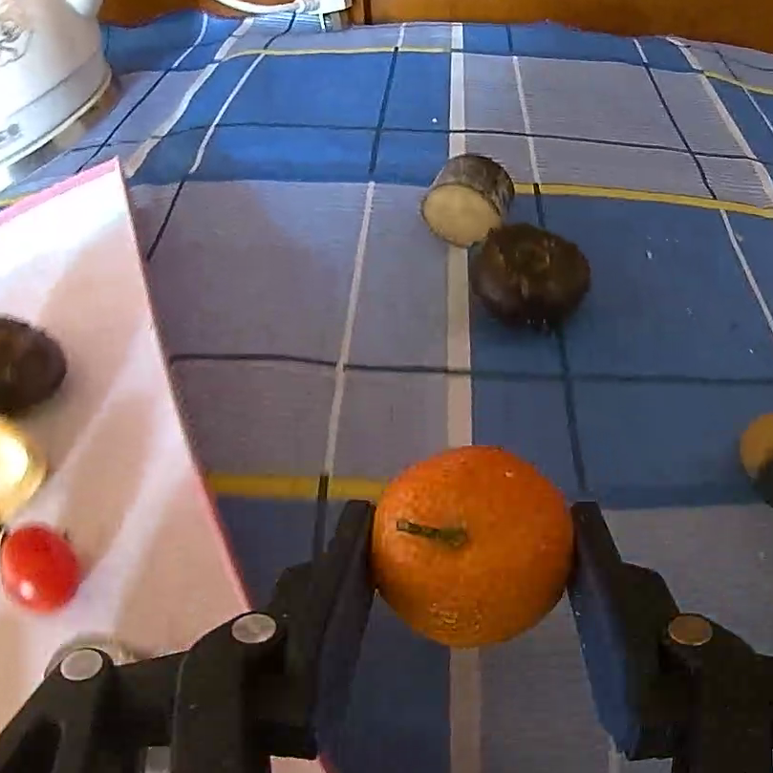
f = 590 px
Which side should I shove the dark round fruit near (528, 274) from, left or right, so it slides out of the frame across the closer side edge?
Left.

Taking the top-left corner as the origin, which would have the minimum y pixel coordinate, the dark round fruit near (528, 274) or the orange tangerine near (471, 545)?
The dark round fruit.

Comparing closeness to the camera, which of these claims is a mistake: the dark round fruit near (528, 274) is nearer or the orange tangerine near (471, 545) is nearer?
The dark round fruit is nearer.

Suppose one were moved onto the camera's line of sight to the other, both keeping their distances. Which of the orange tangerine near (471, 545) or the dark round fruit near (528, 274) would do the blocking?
The orange tangerine.

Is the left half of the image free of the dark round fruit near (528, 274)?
Yes.

